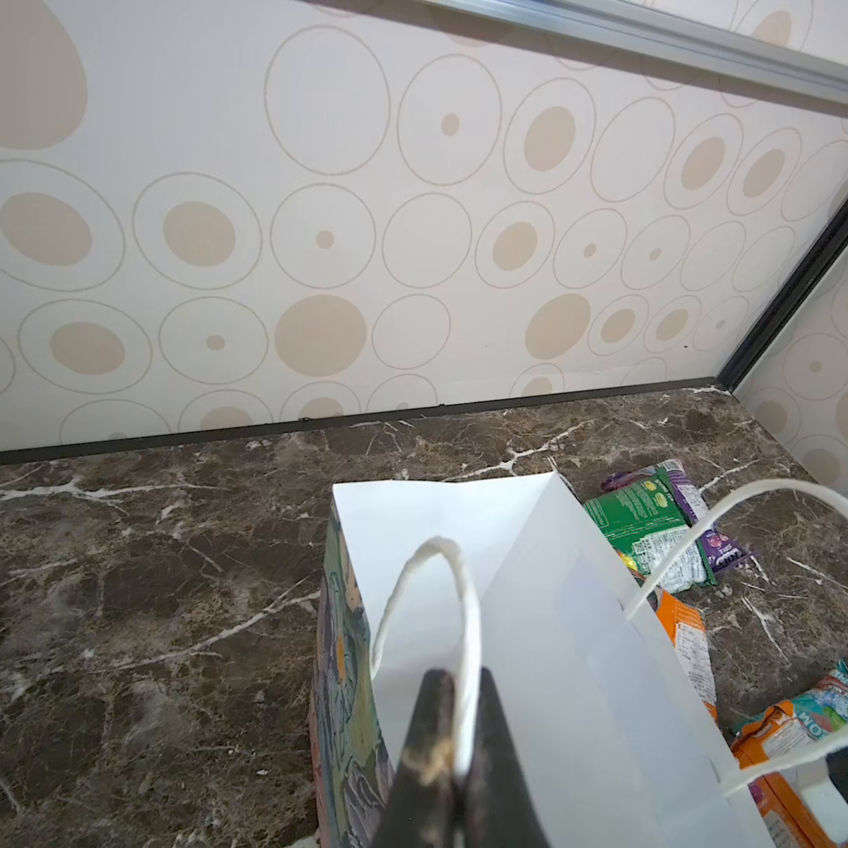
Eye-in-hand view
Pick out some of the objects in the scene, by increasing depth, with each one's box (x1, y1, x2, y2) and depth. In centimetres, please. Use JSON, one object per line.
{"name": "orange snack packet", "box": [655, 591, 717, 719], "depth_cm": 46.5}
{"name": "green snack packet", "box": [584, 469, 715, 593], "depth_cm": 52.3}
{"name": "purple snack packet", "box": [601, 459, 747, 573], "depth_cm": 54.8}

